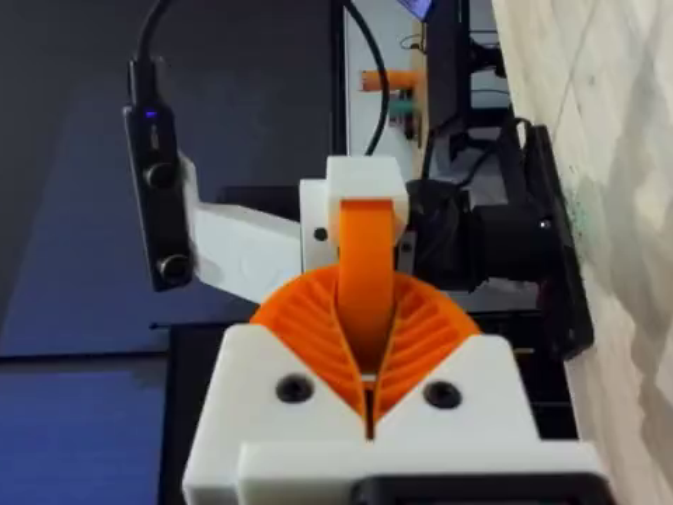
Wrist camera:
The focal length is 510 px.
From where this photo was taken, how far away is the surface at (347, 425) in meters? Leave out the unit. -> 0.10
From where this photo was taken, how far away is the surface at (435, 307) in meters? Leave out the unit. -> 0.14
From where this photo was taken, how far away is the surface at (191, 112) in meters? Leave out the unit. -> 2.48
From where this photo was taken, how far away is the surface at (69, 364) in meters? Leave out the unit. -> 2.26
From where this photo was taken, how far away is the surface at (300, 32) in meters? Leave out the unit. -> 2.51
